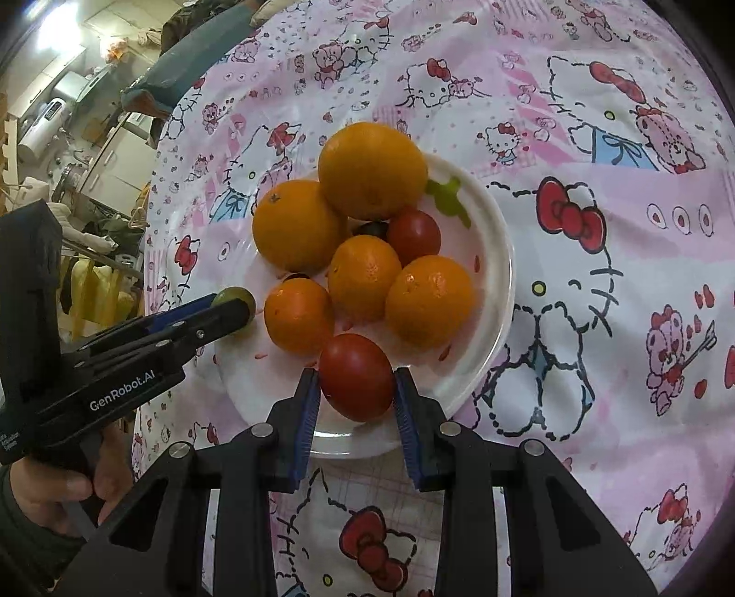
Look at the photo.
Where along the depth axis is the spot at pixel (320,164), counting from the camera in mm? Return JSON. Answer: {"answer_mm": 148}
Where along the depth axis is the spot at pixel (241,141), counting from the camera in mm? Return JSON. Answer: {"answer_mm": 284}
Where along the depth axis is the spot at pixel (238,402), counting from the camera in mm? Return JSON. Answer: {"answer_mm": 155}
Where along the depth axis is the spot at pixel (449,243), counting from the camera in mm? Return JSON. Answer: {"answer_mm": 147}
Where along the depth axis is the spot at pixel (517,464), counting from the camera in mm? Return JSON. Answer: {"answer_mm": 62}
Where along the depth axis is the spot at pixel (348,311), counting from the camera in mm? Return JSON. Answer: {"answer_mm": 148}
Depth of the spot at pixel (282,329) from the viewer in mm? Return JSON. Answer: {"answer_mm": 150}
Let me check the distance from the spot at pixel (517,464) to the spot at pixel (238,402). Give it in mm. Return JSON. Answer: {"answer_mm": 151}
